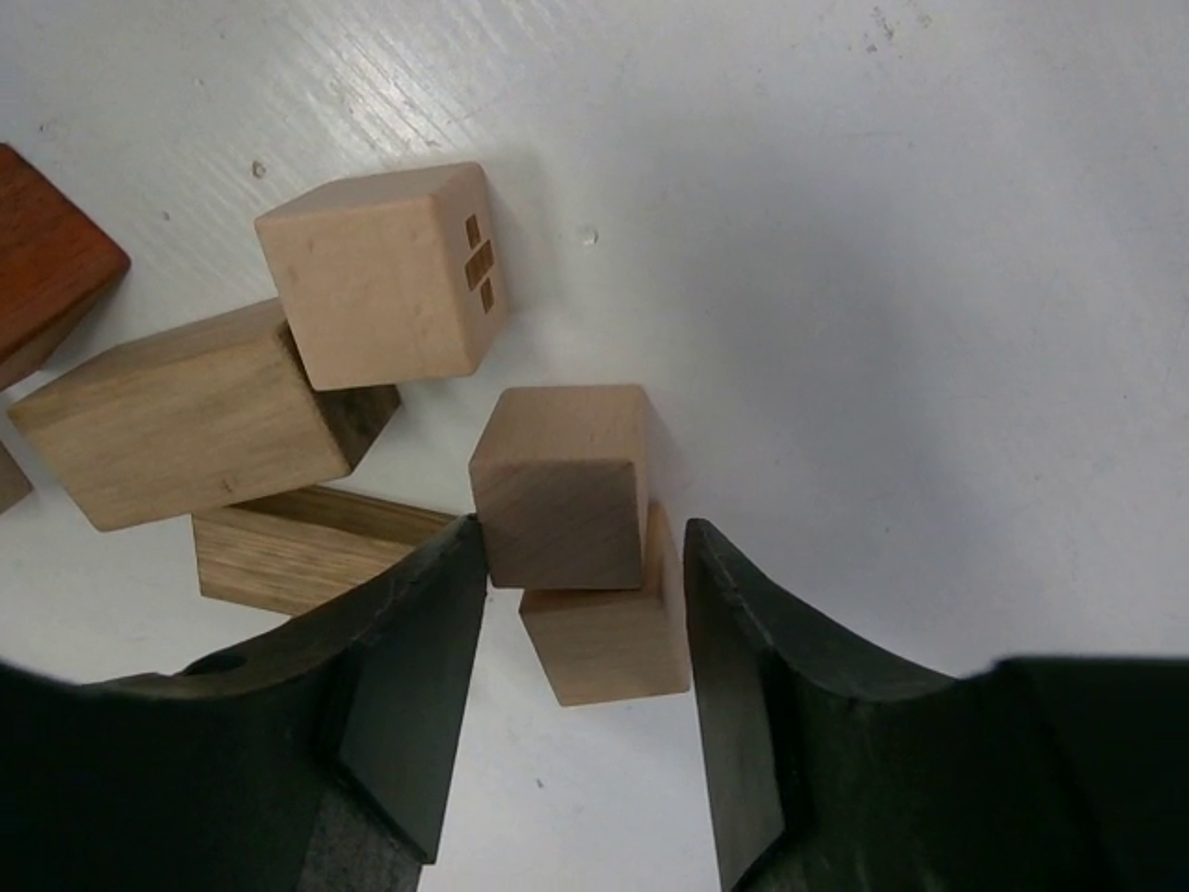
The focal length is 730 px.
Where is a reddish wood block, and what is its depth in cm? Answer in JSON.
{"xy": [60, 261], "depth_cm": 14.0}
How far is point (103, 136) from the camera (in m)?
0.14
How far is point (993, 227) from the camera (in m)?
0.13
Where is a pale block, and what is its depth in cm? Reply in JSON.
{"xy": [385, 268], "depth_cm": 11.2}
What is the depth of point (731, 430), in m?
0.16
